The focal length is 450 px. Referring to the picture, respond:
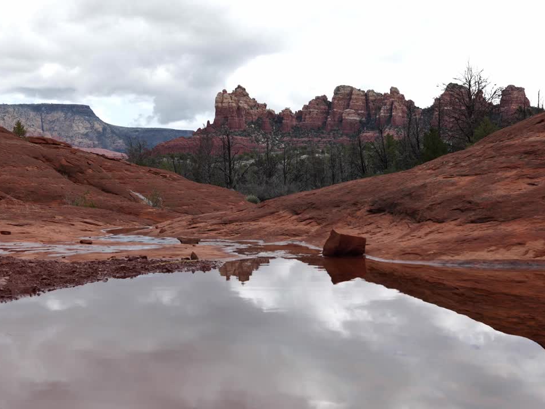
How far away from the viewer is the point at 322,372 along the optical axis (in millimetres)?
2577

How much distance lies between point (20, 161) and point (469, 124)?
98.9 feet

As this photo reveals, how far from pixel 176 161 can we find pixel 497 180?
66871 millimetres

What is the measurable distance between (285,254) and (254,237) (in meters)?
3.85

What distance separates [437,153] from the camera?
1076 inches

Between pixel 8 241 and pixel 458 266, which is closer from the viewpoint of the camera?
pixel 458 266

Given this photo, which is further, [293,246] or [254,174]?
[254,174]

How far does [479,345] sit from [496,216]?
570cm

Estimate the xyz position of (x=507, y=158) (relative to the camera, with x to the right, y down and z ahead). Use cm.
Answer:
(520, -101, 1000)

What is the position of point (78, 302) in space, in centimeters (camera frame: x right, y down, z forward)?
(-190, 96, 444)

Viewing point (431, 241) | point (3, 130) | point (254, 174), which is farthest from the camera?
point (254, 174)

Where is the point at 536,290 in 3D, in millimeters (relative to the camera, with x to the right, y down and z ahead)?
(2775, 905, 4759)

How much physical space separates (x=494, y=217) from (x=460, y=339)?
5.61 metres

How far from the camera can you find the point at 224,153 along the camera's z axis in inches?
1972

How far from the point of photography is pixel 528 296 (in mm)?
4499

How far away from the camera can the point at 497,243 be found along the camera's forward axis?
278 inches

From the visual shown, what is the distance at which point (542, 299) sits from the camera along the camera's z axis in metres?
4.32

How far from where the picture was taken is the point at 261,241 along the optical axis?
39.5ft

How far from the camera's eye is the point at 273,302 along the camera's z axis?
4.41 metres

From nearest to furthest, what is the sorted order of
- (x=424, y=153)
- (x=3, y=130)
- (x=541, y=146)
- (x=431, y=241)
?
(x=431, y=241)
(x=541, y=146)
(x=424, y=153)
(x=3, y=130)

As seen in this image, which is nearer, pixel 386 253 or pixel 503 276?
pixel 503 276

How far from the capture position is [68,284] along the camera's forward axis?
210 inches

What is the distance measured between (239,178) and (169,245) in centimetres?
4229
